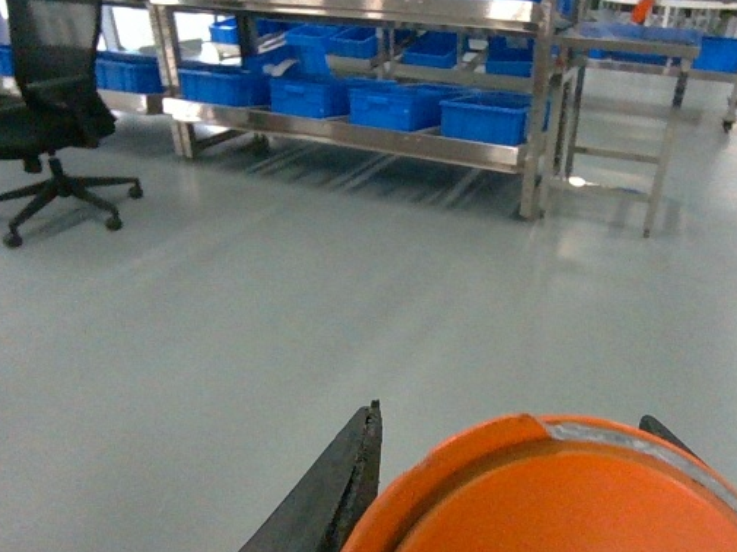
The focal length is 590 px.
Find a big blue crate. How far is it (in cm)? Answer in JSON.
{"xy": [492, 117], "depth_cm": 237.1}
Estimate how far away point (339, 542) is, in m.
0.070
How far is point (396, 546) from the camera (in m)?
0.071
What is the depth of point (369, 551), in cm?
7.1
